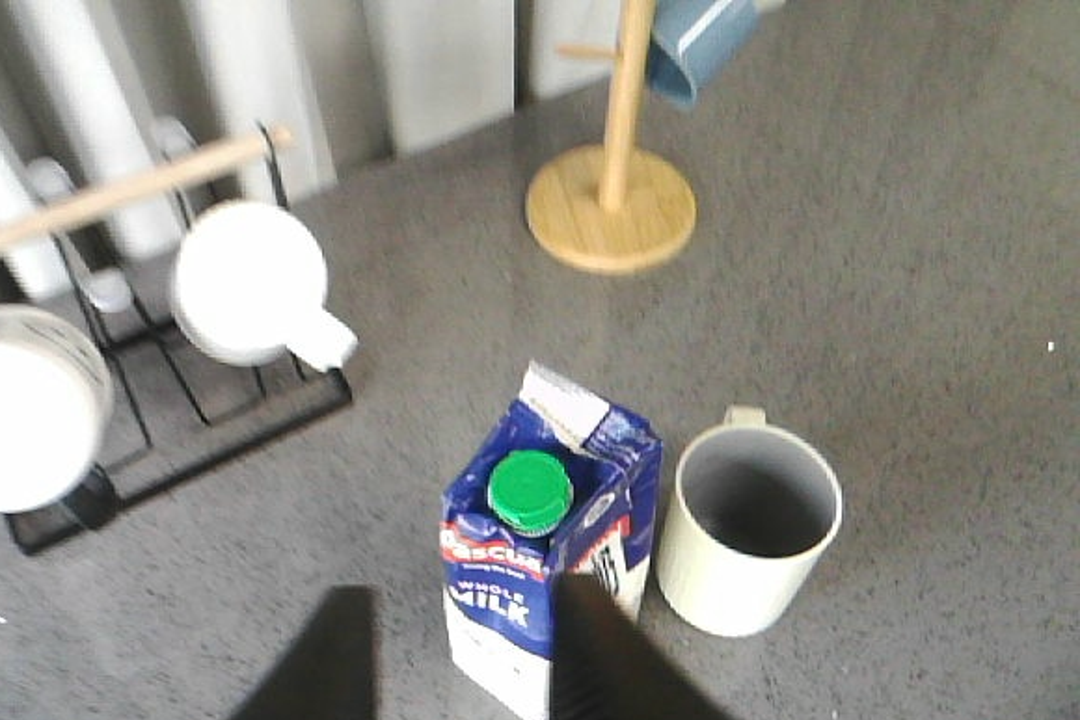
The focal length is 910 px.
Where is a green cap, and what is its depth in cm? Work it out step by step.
Location: (531, 493)
Endpoints: (500, 461), (560, 520)
Size in the image = sqrt((560 - 500)^2 + (520 - 461)^2) = 84 px
Physical size ≈ 3.3 cm
Depth = focal length * physical size / size in the image = 910 * 3.3 / 84 = 35.8 cm
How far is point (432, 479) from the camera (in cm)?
59.3
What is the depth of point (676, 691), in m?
0.087
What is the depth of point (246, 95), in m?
0.671
